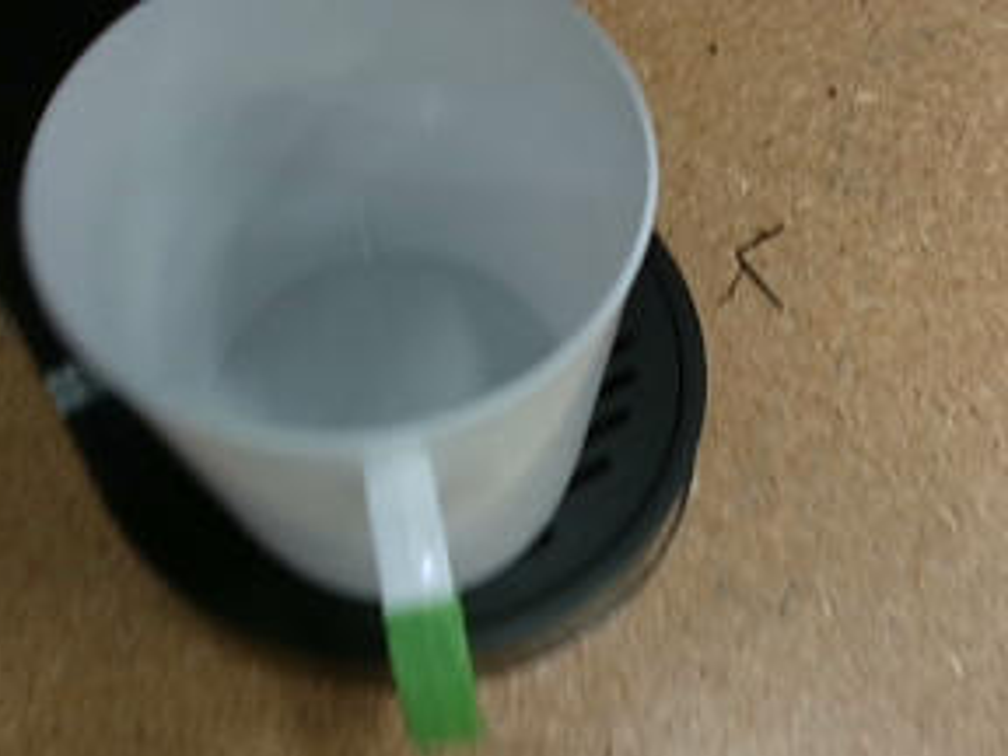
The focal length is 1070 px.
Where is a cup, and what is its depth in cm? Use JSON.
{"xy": [341, 236], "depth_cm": 19.3}
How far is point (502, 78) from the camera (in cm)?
15.5
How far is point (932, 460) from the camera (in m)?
0.227
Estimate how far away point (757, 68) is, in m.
0.270
